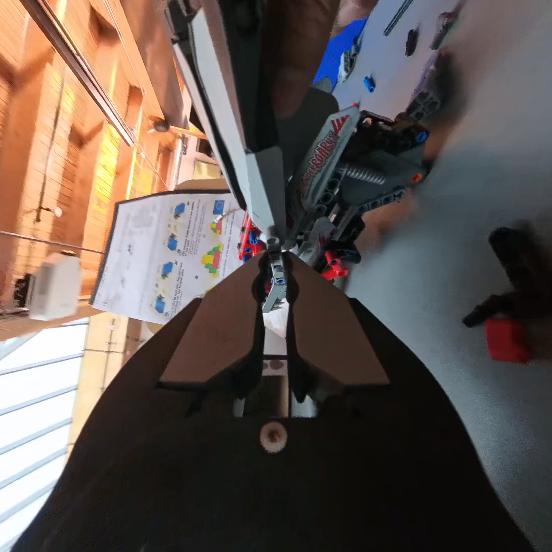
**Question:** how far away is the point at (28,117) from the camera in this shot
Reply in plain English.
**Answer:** It's about 270cm away.

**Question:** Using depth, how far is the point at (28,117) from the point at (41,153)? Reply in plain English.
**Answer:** Around 58cm, point to point.

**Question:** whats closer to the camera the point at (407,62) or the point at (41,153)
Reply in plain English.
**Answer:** The nearer one is the point at (407,62).

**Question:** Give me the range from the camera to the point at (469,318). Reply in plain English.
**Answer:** Maybe 10cm.

